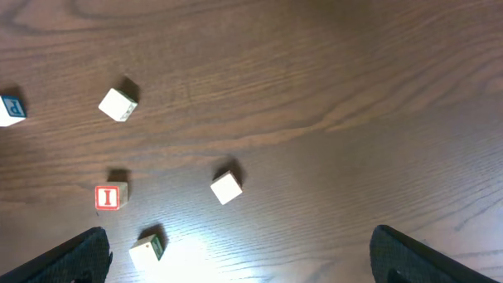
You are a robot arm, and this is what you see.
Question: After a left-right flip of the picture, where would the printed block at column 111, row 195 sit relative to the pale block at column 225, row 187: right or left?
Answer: right

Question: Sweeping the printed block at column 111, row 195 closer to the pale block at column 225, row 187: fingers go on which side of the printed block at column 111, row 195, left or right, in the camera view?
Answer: left

